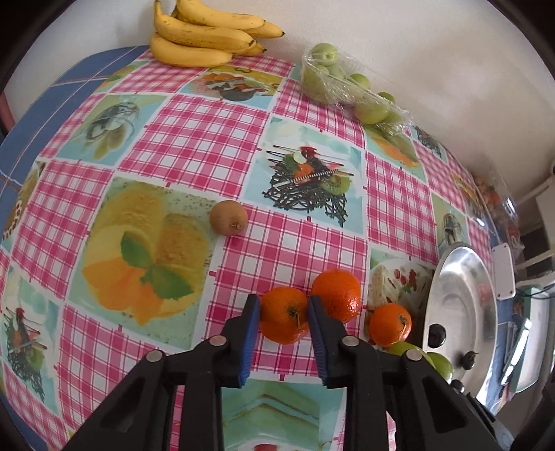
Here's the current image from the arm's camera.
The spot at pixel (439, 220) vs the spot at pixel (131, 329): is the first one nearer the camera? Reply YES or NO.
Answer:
NO.
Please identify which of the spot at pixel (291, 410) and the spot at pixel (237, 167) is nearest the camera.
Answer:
spot at pixel (291, 410)
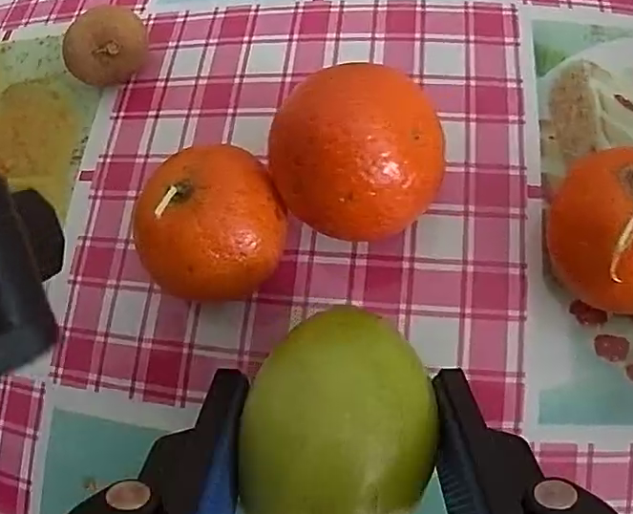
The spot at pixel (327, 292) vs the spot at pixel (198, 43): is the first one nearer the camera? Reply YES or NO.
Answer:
YES.
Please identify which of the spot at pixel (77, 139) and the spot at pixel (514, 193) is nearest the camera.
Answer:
spot at pixel (514, 193)
